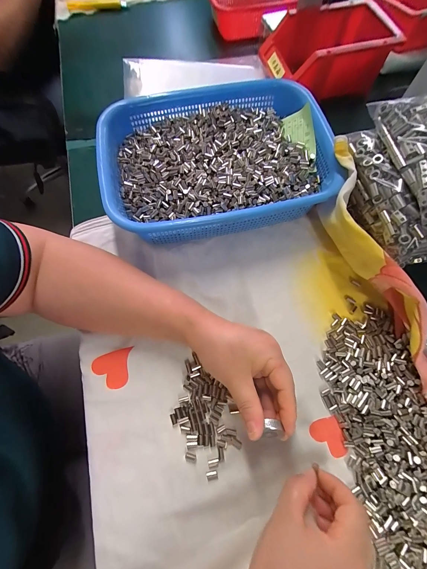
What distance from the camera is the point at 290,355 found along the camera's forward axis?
0.951ft

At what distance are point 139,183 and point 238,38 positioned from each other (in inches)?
16.78

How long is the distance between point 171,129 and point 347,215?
0.832ft

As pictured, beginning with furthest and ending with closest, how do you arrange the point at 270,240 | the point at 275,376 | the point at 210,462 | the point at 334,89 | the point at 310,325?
the point at 334,89
the point at 270,240
the point at 310,325
the point at 210,462
the point at 275,376

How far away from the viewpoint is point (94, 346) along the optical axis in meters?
0.29

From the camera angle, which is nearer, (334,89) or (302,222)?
(302,222)

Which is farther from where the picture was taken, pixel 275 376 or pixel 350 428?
pixel 350 428

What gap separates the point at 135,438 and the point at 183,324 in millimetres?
134

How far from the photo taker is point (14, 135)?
2.684ft

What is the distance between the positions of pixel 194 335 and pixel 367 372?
0.20 metres

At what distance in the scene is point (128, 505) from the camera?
0.791 ft

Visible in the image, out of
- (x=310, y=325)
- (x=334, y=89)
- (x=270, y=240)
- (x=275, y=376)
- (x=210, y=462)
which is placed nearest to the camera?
(x=275, y=376)

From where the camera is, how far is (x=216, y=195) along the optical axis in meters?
0.31

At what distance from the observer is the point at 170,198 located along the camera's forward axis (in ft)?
1.01

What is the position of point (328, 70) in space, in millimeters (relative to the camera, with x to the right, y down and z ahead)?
(174, -322, 375)

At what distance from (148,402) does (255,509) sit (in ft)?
0.48

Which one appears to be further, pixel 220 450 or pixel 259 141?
pixel 259 141

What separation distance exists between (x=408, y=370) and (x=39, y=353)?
53.4 centimetres

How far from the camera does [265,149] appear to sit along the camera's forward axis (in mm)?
328

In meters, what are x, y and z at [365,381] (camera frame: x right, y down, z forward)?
(0.167, 0.106, 0.273)

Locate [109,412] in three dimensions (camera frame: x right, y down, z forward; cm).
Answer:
(-11.3, 13.8, 27.0)

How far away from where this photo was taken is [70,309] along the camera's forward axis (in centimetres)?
25.4

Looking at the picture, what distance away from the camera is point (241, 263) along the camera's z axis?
1.057 ft
